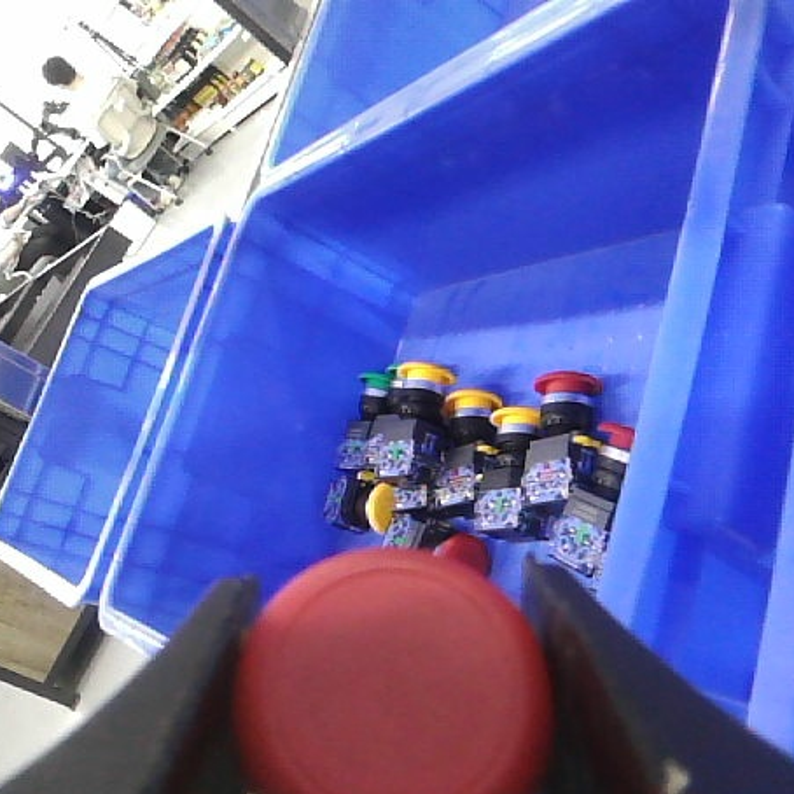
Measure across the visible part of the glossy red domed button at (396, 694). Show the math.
Real size ≈ 3.6 cm
Edges: (235, 694), (550, 694)
Apparent size = 550 - 235 = 315 px
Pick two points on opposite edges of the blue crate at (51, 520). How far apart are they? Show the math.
Real size ≈ 31.9 cm
Edges: (35, 581), (156, 255)
Apparent size = √((156 - 35)² + (581 - 255)²) = 348 px
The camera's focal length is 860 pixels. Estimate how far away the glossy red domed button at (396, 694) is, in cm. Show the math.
Distance = focal length · real size / apparent size = 860 · 3.6 / 315 = 9.8 cm
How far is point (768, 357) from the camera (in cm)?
25.8
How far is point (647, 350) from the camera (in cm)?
48.3
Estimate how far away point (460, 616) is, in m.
0.104
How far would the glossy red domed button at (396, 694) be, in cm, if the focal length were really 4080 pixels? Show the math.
Distance = focal length · real size / apparent size = 4080 · 3.6 / 315 = 46.6 cm
